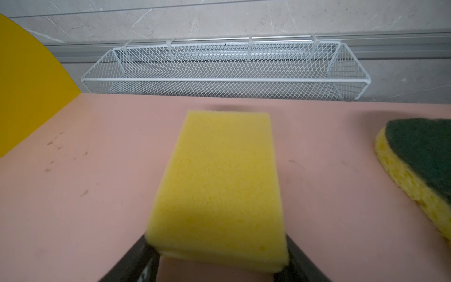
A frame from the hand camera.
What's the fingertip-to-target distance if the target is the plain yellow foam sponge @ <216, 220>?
roughly 28mm
